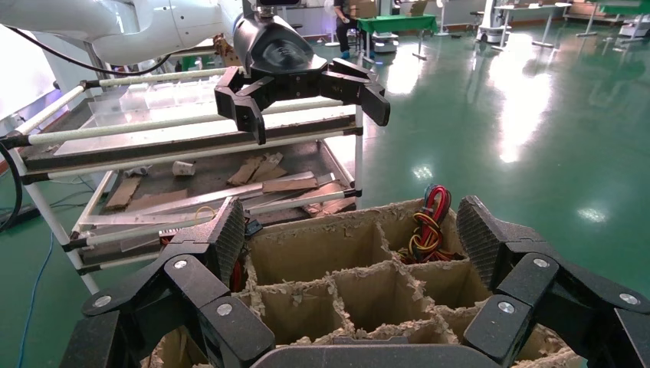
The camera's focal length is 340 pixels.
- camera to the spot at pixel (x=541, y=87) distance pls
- Roughly 400.4 cm
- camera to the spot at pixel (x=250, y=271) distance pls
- Roughly 41.2 cm
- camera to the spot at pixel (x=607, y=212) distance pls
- Roughly 204.7 cm
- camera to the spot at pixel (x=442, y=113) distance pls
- Roughly 343.9 cm
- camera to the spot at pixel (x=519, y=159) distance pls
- Roughly 261.7 cm
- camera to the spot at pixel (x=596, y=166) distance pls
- Roughly 248.6 cm
